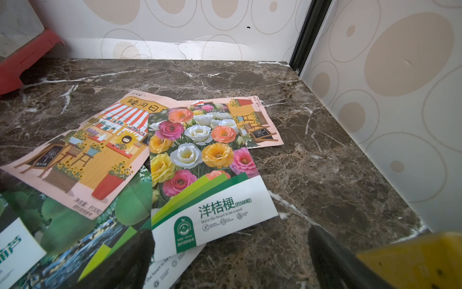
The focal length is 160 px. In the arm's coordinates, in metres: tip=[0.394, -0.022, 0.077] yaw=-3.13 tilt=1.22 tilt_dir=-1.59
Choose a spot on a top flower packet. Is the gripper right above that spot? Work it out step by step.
Top flower packet: pixel (199, 162)
Going straight down, the gripper lands at: (223, 258)
Gap right in the image ≈ -0.032 m
Gap up in the image ≈ 0.085 m
Image right, in the arm's axes = (cos(yaw), sin(yaw)) = (cos(-3.13), sin(-3.13)) = (-1.000, -0.012)
Image up, in the arm's axes = (-sin(yaw), cos(yaw)) = (0.012, -1.000)
Move = gap right × image right + gap up × image up = -0.032 × (-1.000, -0.012) + 0.085 × (0.012, -1.000) = (0.033, -0.085) m
Goal = tip + move = (0.394, -0.022) + (0.033, -0.085) = (0.427, -0.107) m
Length of the move = √(0.033² + (-0.085)²) = 0.091 m
Lined up (within 0.02 m)? 0.091 ≥ 0.02, so no
